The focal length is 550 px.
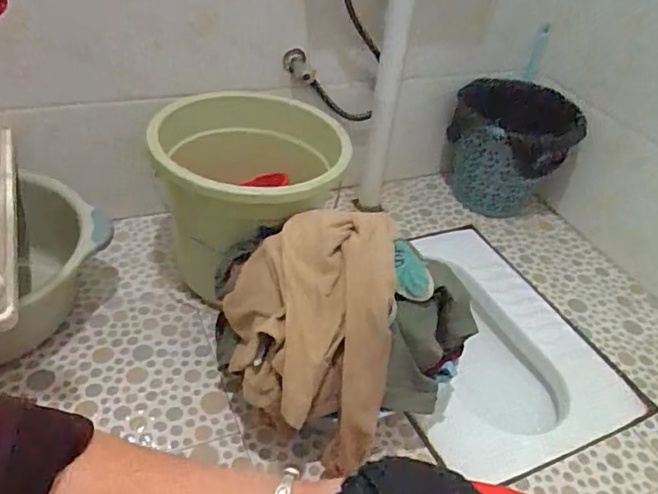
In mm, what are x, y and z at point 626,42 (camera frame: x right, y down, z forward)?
(588, -404, 1083)

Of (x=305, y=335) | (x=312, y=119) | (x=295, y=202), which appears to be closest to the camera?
(x=305, y=335)

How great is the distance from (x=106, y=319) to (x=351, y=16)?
0.70 m

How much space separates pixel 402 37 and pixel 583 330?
66.9 centimetres

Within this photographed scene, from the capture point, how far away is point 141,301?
0.97 m

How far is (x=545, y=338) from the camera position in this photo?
103.3 cm

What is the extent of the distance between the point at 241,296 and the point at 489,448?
0.44 metres

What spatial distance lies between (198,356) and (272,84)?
534mm

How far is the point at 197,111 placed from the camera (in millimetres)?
978

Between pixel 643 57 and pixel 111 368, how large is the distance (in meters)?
1.13

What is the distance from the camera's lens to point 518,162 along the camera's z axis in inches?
46.86

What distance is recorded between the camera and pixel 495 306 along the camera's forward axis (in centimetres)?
108.1

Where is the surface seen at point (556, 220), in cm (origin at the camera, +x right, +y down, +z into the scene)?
(53.4, -6.1, 128.2)

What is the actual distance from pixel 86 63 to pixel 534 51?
36.87 inches

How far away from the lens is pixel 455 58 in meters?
1.21

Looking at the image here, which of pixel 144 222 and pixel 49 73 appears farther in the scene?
pixel 144 222

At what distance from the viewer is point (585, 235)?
125.3 centimetres

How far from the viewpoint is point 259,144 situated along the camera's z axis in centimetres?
103.1

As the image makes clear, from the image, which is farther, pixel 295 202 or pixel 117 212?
pixel 117 212

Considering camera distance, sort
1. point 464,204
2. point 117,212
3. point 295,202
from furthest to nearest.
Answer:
point 464,204
point 117,212
point 295,202

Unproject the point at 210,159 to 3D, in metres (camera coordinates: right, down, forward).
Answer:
(-0.232, -0.170, 1.067)

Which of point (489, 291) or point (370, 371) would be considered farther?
point (489, 291)

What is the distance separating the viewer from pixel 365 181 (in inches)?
51.75
